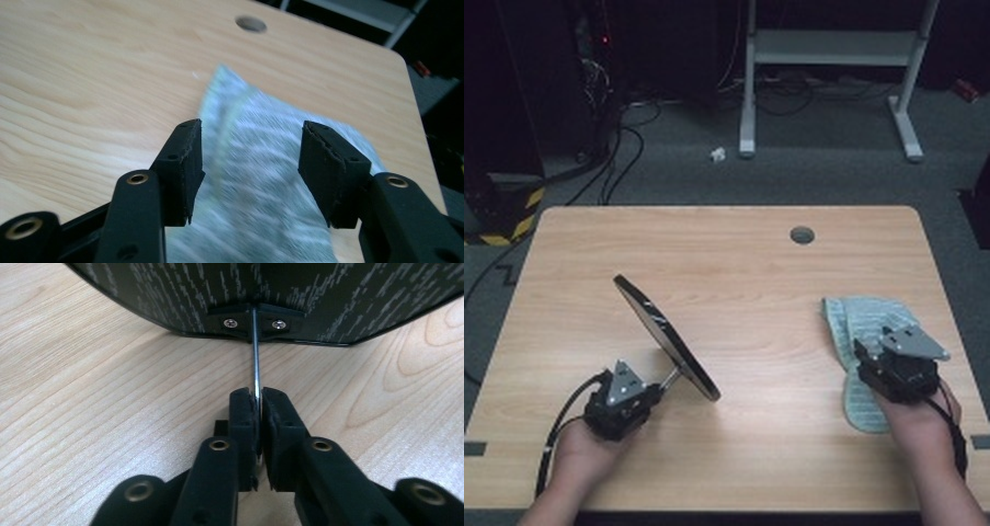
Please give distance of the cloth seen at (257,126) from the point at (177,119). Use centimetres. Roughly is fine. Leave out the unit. 7
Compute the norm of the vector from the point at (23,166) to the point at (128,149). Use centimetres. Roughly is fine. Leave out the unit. 7
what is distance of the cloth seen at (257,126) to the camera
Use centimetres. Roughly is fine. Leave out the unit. 21
